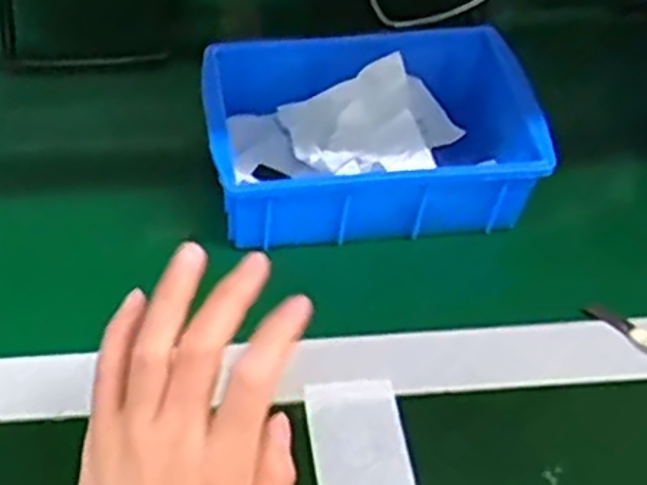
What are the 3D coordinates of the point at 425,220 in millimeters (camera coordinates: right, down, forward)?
(61, -13, 566)

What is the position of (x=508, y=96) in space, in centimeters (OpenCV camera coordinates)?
(11.4, -9.1, 59.2)

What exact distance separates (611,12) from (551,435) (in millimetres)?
353

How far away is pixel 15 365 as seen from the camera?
48.5cm

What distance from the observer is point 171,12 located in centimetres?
72.8

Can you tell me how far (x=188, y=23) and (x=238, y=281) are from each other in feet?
1.364

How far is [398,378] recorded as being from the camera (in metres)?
0.507

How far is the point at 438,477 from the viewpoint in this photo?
470 mm

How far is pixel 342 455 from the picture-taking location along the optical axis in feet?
1.575

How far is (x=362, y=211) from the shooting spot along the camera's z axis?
0.555m

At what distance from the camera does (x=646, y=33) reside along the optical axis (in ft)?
2.253

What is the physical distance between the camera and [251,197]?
0.524 meters

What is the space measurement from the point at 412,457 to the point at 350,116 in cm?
21.9

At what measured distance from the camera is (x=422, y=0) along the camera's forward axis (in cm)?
75.7

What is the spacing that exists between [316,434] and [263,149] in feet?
0.665

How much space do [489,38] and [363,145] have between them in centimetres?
11.2

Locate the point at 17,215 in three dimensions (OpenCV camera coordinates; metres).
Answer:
(-0.194, -0.017, 0.547)
